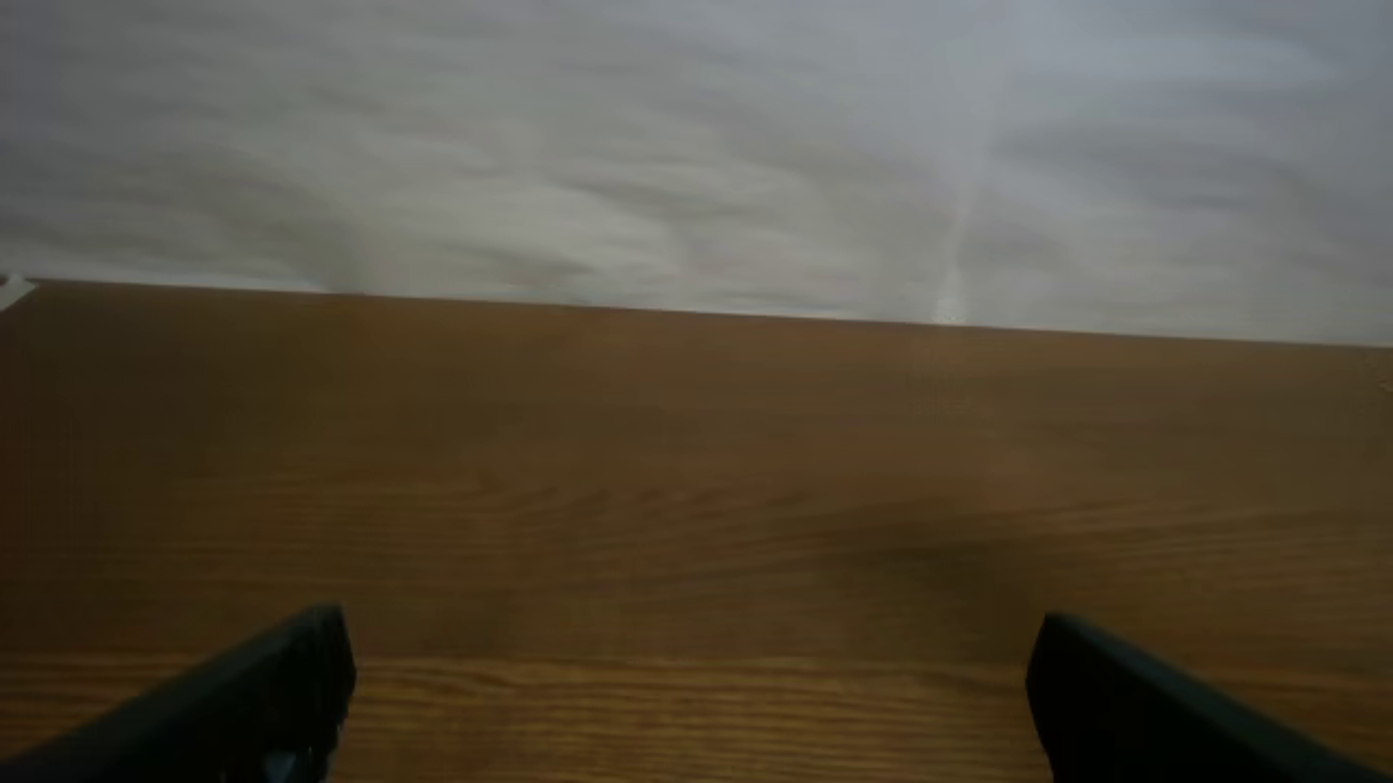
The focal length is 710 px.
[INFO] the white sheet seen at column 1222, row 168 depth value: 23.5 in
